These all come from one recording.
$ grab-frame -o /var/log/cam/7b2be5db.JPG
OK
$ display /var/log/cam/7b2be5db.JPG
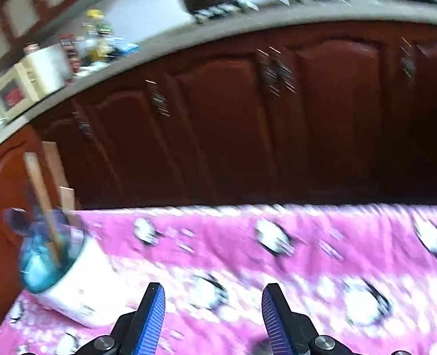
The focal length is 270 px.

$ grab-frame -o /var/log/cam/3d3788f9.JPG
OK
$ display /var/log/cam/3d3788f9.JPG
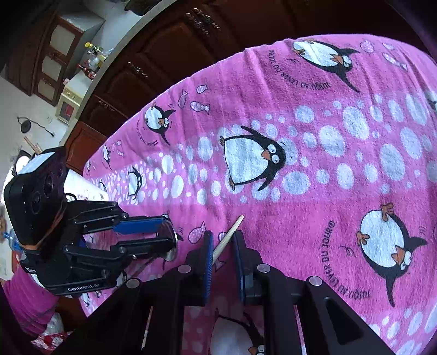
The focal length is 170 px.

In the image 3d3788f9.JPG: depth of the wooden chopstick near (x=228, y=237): 12 cm
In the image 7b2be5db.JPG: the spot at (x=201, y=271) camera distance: 34 cm
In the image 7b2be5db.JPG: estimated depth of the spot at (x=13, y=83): 122 cm
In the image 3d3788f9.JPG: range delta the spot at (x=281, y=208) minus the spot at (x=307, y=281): 4 cm
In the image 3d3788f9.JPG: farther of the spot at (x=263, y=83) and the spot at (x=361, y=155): the spot at (x=263, y=83)
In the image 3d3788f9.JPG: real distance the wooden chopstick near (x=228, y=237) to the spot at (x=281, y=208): 4 cm
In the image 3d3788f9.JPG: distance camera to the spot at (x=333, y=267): 7 cm
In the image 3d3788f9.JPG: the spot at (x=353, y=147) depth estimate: 8 cm
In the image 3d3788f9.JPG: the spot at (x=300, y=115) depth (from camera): 10 cm
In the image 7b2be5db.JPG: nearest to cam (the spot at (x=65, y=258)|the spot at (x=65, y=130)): the spot at (x=65, y=258)
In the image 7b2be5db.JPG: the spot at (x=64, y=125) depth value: 112 cm
